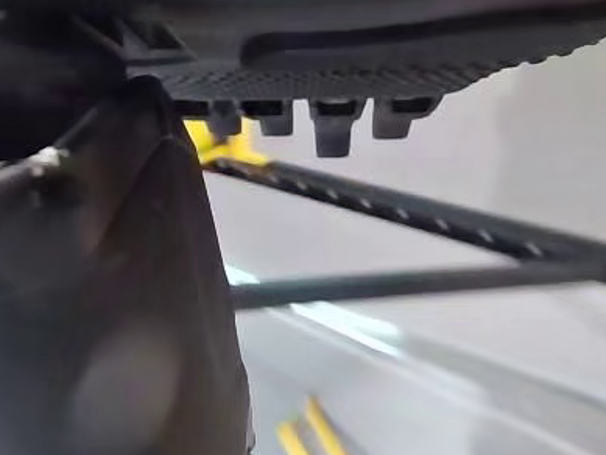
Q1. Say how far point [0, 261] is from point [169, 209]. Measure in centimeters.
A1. 2.2

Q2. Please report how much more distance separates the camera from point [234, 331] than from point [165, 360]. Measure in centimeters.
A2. 2.2

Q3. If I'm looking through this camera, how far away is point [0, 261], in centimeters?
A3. 4.4

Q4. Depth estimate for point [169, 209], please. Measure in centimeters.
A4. 6.2

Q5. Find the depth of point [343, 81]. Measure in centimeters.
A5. 8.1

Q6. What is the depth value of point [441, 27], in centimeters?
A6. 6.2

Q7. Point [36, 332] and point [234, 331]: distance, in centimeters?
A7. 3.9

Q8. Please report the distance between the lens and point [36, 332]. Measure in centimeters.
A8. 4.9

